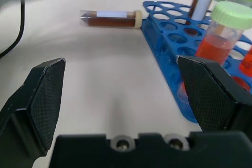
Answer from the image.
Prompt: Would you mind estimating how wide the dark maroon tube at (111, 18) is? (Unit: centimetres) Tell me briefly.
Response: The dark maroon tube at (111, 18) is roughly 2.8 centimetres across.

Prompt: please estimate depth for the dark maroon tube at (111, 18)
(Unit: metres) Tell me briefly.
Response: The dark maroon tube at (111, 18) sits 0.334 metres from the camera.

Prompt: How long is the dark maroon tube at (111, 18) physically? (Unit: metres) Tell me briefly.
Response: Measured end to end, the dark maroon tube at (111, 18) is approximately 0.106 metres.

